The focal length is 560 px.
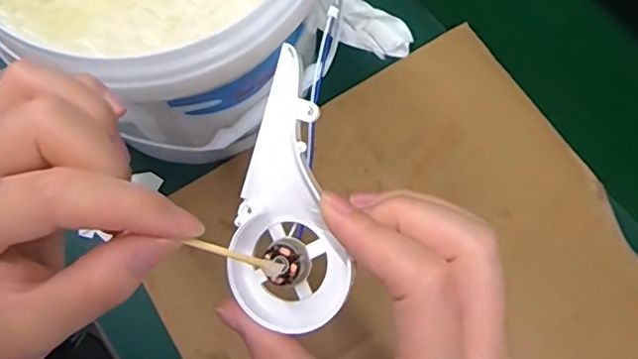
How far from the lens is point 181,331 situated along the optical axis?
438mm

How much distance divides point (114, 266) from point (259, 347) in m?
0.057

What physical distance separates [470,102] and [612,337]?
0.216 m

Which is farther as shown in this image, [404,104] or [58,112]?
[404,104]

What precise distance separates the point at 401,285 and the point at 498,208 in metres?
0.319

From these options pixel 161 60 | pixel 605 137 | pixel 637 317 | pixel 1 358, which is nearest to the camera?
pixel 1 358

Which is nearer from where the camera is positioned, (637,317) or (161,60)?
(161,60)

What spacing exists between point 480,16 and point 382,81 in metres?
0.218

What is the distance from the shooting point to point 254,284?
0.670 feet

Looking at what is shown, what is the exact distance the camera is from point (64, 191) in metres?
0.163

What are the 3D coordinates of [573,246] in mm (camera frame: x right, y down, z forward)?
(201, 53, 446)

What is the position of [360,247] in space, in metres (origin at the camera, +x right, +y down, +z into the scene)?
(0.013, 0.021, 0.172)

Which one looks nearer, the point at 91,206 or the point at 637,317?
the point at 91,206

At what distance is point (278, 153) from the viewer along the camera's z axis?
19.4 cm

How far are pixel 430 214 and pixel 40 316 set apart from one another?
0.127m

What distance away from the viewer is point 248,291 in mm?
200

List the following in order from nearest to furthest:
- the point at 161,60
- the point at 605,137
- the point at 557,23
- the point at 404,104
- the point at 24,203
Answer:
the point at 24,203
the point at 161,60
the point at 404,104
the point at 557,23
the point at 605,137

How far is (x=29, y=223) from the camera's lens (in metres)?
0.164

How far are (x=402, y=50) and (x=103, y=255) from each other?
38.8cm

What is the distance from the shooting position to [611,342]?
1.382ft

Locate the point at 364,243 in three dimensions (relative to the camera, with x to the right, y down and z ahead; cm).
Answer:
(1.4, 1.9, 17.1)

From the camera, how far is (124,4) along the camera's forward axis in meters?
0.339

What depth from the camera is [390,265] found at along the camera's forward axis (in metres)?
0.167
